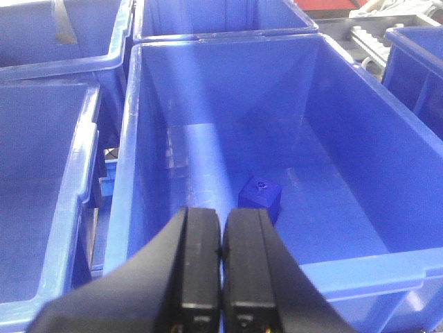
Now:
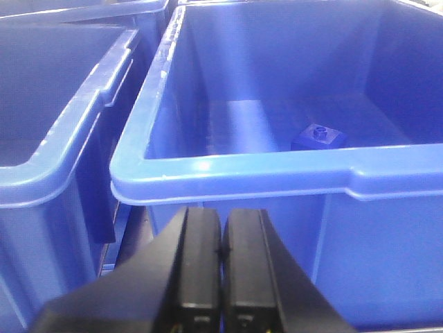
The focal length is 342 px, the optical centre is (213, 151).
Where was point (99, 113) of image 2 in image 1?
[79, 216]
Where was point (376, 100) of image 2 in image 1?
[313, 125]
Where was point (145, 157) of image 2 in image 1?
hidden
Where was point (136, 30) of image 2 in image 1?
[97, 89]
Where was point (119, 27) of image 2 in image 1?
[81, 84]
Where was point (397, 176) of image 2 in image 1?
hidden
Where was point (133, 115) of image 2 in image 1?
[111, 234]
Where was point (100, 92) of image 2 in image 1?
[78, 195]
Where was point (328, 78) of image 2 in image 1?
[273, 104]
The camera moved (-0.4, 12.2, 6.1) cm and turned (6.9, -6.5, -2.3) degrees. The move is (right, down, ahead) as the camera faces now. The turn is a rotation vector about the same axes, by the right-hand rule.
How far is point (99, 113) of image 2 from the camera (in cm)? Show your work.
Match in image 1: (79, 216)
Lens distortion: small
With the camera's turn undone = (79, 216) rotated by (-6.9, 6.5, 2.3) degrees = (116, 252)
Shift in y = 252 - 113 = 139 px
Pixels from centre = 252 - 151 = 101 px
Depth = (focal length * move down - pixels from centre * move ahead) / shift = (342 * 12.2 - 101 * 6.1) / 139 = (4172.4 - 616.1) / 139 = 3556.3 / 139 = 25.6 cm
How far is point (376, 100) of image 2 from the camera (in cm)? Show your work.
Match in image 1: (313, 125)
Lens distortion: small
With the camera's turn undone = (313, 125) rotated by (-6.9, 6.5, 2.3) degrees = (357, 171)
Shift in y = 171 - 100 = 71 px
Pixels from centre = 171 - 151 = 20 px
Depth = (focal length * move down - pixels from centre * move ahead) / shift = (342 * 12.2 - 20 * 6.1) / 71 = (4172.4 - 122) / 71 = 4050.4 / 71 = 57.0 cm
